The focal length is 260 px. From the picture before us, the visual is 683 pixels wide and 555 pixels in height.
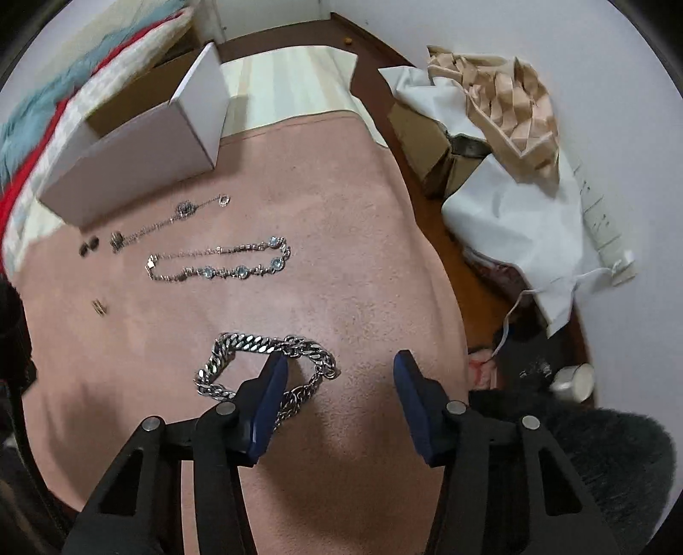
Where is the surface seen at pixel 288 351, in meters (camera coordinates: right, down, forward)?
(-0.026, 0.031, 0.129)

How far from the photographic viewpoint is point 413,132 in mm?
571

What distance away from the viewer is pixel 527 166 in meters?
0.400

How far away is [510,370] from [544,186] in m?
0.428

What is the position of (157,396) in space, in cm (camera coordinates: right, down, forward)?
(-11.0, 6.4, 12.2)

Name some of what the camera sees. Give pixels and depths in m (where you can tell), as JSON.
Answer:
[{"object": "blue-stone bracelet", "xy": [226, 264]}, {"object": "thin silver chain", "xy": [171, 221]}, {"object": "heavy silver curb chain", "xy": [256, 362]}, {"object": "patterned fabric", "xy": [512, 106], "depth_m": 0.377}, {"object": "box", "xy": [141, 149], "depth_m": 0.123}]

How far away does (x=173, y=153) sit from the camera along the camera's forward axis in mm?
140

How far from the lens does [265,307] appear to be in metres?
0.136

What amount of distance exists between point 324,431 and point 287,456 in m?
0.024

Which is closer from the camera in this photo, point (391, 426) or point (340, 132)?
point (391, 426)

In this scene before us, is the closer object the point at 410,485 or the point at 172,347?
the point at 410,485

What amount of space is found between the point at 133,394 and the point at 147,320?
0.051 m

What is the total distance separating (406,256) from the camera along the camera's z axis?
143 mm

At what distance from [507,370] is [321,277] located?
1.875 ft

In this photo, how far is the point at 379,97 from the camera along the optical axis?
2.744ft

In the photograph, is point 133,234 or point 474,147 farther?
point 474,147

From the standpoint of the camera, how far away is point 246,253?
0.146 meters

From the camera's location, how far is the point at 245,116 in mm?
188
